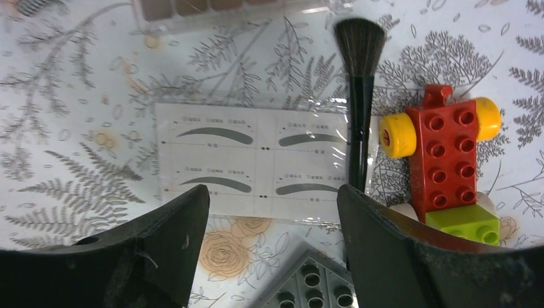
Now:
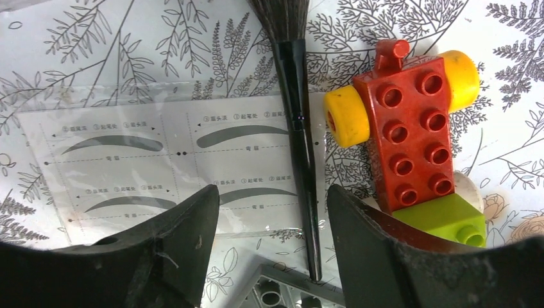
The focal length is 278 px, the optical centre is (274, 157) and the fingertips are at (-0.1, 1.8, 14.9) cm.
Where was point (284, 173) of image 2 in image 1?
[340, 175]
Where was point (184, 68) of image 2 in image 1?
[282, 85]
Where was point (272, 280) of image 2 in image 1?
[317, 264]
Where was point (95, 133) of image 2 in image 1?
[205, 125]
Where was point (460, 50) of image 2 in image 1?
[488, 97]
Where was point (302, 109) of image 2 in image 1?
[364, 126]
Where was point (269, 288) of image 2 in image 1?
[312, 271]
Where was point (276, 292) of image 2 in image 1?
[317, 275]
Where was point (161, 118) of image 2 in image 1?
[257, 119]
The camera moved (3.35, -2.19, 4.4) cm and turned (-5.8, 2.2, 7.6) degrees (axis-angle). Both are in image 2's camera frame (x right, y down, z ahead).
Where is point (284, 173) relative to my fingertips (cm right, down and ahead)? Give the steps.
Match in image 1: (340, 175)
Lens distortion: small
With the camera's turn undone = (340, 175) rotated by (5.8, -2.2, -7.6) degrees = (329, 139)
Parallax in x = 329 − 284 = 45 px
Pixels from centre = 329 − 274 = 55 px
Depth = (focal length × move right − pixels from centre × move ahead) ÷ parallax = (278 × 3.35 − 55 × 4.4) ÷ 45 = (931.3 − 242) ÷ 45 = 689.3 ÷ 45 = 15.3 cm
Right of the camera = (x − centre x) × depth ÷ focal length = (284 − 274) × 15.3 ÷ 278 = 0.6 cm
Down from the camera = (y − centre y) × depth ÷ focal length = (173 − 157) × 15.3 ÷ 278 = 0.9 cm
From the fingertips = (right, down, depth) − fingertips = (0.6, 0.9, 15.3) − (-0.1, 1.8, 14.9) = (0.7, -0.9, 0.4) cm
Would closing now pinch that exact spot? maybe
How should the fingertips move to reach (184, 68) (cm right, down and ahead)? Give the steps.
Match in image 1: (282, 85)
Lens distortion: small
With the camera's turn undone = (282, 85) rotated by (5.8, -2.2, -7.6) degrees = (260, 54)
Parallax in x = 260 − 184 = 76 px
Pixels from centre = 260 − 274 = -14 px
Depth = (focal length × move right − pixels from centre × move ahead) ÷ parallax = (278 × 3.35 − (-14) × 4.4) ÷ 76 = (931.3 − (-61.6)) ÷ 76 = 992.9 ÷ 76 = 13.1 cm
Right of the camera = (x − centre x) × depth ÷ focal length = (184 − 274) × 13.1 ÷ 278 = -4.2 cm
Down from the camera = (y − centre y) × depth ÷ focal length = (68 − 157) × 13.1 ÷ 278 = -4.2 cm
From the fingertips = (right, down, depth) − fingertips = (-4.2, -4.2, 13.1) − (-0.1, 1.8, 14.9) = (-4.1, -6.0, -1.8) cm
Would closing now pinch that exact spot? no
